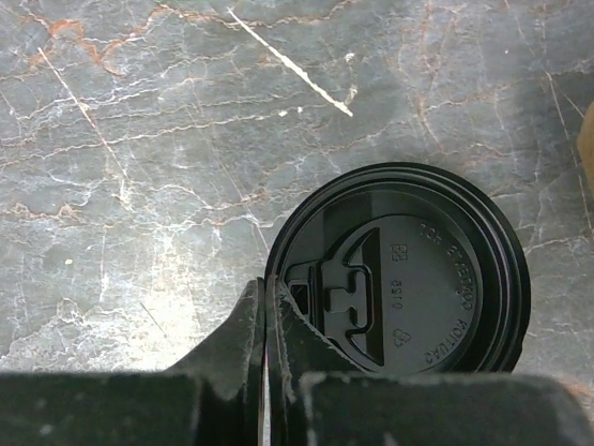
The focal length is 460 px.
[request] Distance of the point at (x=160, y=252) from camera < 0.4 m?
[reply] yes
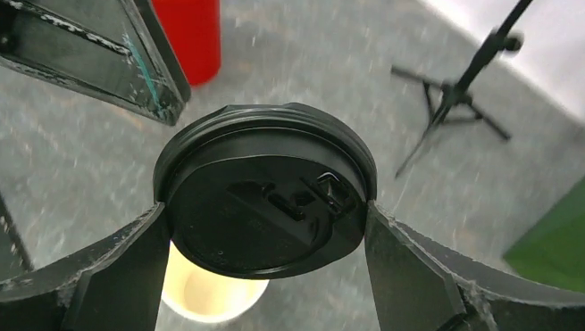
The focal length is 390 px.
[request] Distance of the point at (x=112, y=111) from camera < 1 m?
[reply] yes
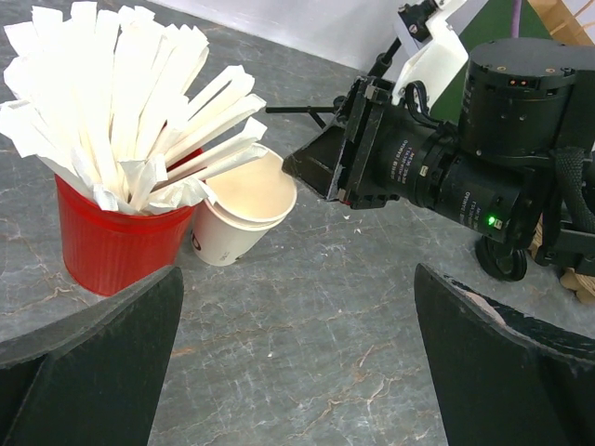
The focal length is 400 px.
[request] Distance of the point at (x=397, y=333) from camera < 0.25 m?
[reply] no
